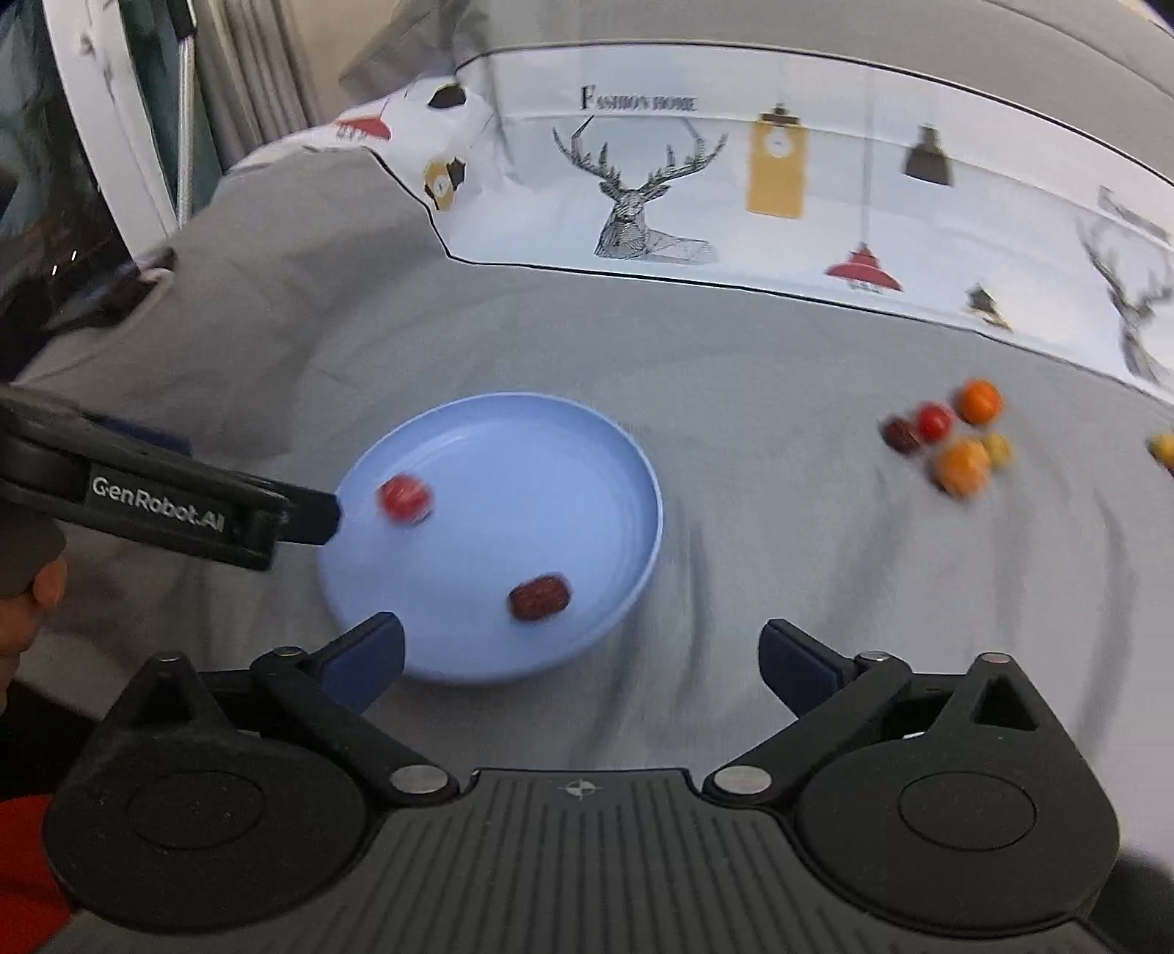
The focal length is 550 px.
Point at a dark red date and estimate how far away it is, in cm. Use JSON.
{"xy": [540, 596], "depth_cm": 27.5}
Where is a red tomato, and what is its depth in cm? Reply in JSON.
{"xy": [404, 497], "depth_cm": 31.2}
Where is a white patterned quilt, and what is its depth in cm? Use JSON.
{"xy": [734, 184], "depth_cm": 49.6}
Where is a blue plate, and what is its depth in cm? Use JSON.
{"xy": [544, 463], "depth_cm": 34.2}
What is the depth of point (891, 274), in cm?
46.0
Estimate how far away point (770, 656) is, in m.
0.12
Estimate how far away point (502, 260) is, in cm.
51.9
